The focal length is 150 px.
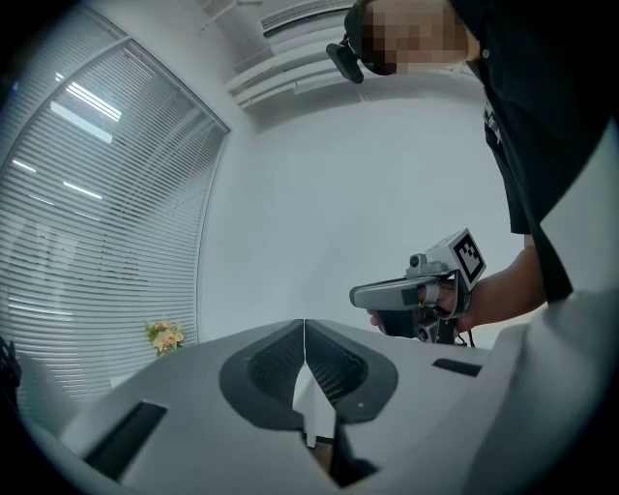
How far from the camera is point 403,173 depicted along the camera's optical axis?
73.1 cm

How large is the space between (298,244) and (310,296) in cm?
32.2

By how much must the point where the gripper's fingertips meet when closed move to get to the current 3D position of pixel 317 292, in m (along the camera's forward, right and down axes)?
(0.690, 0.044, 0.199)

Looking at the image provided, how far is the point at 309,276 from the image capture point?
83.5cm

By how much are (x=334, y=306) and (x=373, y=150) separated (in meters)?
1.022

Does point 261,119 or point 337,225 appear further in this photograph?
point 261,119

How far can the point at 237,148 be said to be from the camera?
1041 mm

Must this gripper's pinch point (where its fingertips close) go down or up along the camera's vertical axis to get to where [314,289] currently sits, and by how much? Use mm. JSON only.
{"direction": "down", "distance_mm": 184}

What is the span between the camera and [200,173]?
2.483 feet

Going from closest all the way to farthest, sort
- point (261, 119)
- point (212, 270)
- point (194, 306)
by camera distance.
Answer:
point (194, 306) → point (212, 270) → point (261, 119)

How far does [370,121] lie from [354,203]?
750 millimetres

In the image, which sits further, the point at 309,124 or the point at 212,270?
the point at 309,124

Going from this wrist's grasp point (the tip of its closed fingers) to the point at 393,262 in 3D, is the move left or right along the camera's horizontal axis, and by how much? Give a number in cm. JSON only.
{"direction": "right", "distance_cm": 42.8}

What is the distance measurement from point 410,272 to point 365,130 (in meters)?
1.162

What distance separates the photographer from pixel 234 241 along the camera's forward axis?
103.6 centimetres

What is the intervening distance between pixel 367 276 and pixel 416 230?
36.2cm

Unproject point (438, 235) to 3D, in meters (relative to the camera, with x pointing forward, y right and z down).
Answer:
(0.621, 0.690, -0.066)

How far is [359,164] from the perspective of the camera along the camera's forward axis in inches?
33.04

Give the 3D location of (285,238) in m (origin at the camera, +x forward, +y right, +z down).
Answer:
(0.929, -0.146, -0.062)

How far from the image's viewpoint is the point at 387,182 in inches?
29.91

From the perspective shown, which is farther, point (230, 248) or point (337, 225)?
point (230, 248)

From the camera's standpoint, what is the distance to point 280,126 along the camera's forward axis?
119.2 centimetres

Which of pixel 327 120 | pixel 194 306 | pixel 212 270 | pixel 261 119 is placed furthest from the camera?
pixel 261 119

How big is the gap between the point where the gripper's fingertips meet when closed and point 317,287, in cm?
71.8

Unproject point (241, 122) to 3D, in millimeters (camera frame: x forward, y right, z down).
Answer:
(1048, -633, -1188)

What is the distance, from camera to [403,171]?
2.400ft

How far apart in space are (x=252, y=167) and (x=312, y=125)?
0.654 m
